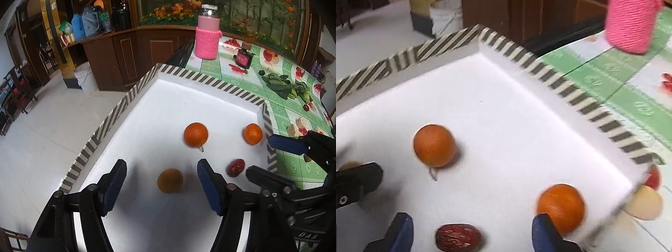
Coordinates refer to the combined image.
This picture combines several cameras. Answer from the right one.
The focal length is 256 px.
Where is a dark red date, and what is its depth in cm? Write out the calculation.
Location: (458, 239)
Opposite edges: (435, 239), (485, 239)
Span in the image = 485 - 435 = 50 px
True span ≈ 3.1 cm
Distance from the camera = focal length * true span / span in the image = 256 * 3.1 / 50 = 15.9 cm
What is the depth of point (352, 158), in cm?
20.1
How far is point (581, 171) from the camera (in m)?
0.184
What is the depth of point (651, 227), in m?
0.151
